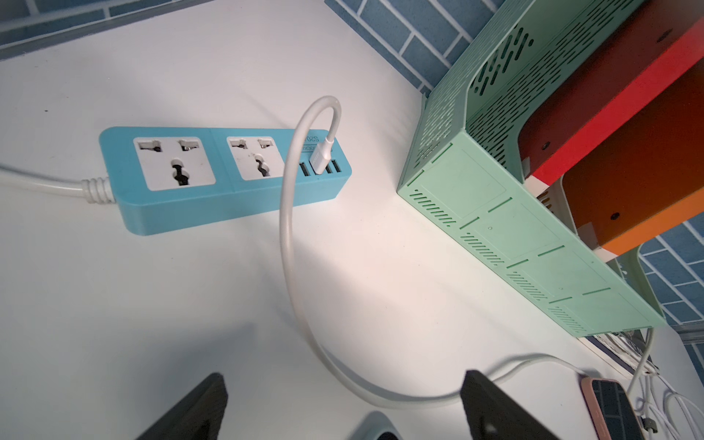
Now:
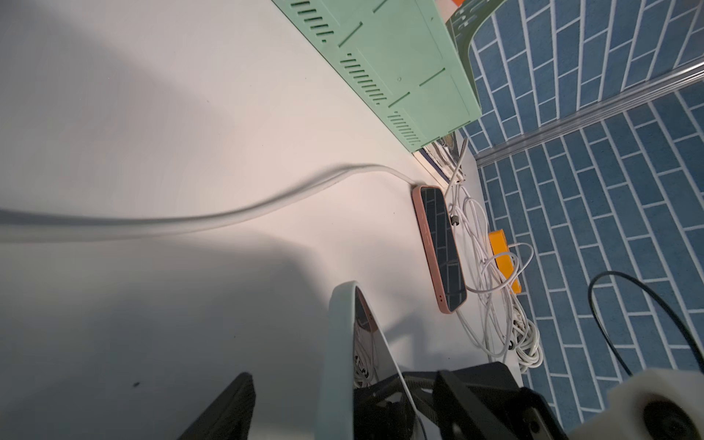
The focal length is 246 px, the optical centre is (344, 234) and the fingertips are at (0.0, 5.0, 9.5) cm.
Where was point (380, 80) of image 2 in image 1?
[542, 287]
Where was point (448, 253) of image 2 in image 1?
out of view
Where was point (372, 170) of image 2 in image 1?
[538, 362]
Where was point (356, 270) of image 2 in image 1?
out of view
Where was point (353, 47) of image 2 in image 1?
[519, 269]
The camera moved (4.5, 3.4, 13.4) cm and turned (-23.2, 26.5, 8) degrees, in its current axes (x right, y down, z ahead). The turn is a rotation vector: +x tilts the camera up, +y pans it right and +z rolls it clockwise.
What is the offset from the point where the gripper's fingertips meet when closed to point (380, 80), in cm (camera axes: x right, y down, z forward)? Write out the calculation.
Same point in image 1: (542, 287)
Lens distortion: small, but non-square pixels can throw off triangulation
Depth by eye ≈ 23.3 cm
Right of the camera ≈ 3.4 cm
Down from the camera ≈ -13.7 cm
Offset = (right, down, depth) - fingertips = (3.4, -13.7, 23.3) - (0.0, 5.0, 9.5) = (3.4, -18.7, 13.8) cm
If I closed now, would that point be between the fingertips? no
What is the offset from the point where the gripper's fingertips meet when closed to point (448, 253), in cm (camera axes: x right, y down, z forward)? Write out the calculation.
Same point in image 1: out of view, so can't triangulate
Depth by eye ≈ 30.6 cm
Right of the camera ≈ 12.9 cm
Down from the camera ≈ 2.2 cm
Offset = (right, down, depth) - fingertips = (12.9, 2.2, 30.6) - (0.0, 5.0, 9.5) = (12.9, -2.8, 21.1) cm
If I closed now, would that point be between the fingertips? no
